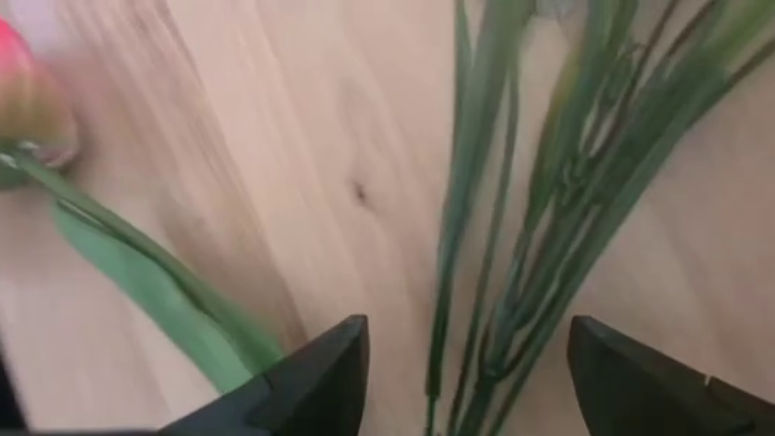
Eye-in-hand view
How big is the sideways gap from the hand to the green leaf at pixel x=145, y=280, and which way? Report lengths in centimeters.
Roughly 8.3 centimeters left for the green leaf at pixel x=145, y=280.
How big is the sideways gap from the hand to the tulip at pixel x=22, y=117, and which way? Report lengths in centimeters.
Roughly 11.7 centimeters left for the tulip at pixel x=22, y=117.
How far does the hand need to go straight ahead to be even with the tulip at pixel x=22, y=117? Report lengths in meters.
0.030 meters.
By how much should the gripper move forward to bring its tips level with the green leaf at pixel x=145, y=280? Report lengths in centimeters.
1.2 centimeters ahead.
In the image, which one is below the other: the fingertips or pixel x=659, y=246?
In the image, the fingertips are below pixel x=659, y=246.
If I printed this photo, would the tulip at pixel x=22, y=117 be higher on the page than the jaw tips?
Yes.
